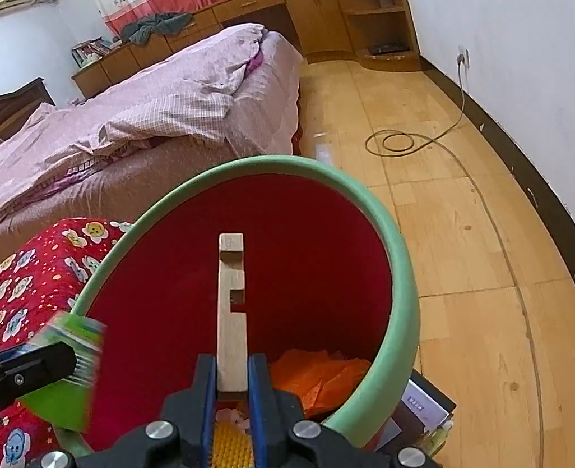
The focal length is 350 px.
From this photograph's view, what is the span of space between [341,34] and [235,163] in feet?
8.93

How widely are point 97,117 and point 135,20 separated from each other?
91.93 inches

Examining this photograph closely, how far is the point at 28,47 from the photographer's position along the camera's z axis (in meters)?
2.28

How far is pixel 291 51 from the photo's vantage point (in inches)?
79.36

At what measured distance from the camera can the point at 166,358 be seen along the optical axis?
0.29 metres

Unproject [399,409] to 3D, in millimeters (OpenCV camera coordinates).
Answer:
(131, 185, 330)

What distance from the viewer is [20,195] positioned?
93.9 centimetres

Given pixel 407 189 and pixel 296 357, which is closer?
pixel 296 357

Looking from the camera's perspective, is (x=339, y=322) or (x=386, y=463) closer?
(x=386, y=463)

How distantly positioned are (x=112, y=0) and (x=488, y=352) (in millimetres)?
3973

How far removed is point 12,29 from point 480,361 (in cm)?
399.7

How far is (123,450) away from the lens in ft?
0.19

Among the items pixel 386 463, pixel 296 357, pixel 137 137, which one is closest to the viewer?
pixel 386 463

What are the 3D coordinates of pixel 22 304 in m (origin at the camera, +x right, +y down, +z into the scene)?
(-0.263, 0.064, 0.265)

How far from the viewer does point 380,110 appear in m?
1.68

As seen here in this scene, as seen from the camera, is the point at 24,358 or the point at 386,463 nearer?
the point at 386,463

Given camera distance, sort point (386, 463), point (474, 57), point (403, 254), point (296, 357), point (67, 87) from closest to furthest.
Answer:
1. point (386, 463)
2. point (403, 254)
3. point (296, 357)
4. point (474, 57)
5. point (67, 87)

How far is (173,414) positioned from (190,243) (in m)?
0.22

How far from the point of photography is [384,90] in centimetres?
190.0

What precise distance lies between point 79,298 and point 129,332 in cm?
5.2

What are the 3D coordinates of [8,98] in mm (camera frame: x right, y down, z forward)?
(-2253, -1264, 2033)

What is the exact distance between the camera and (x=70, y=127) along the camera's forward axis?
4.867ft

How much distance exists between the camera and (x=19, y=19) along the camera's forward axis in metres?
2.13
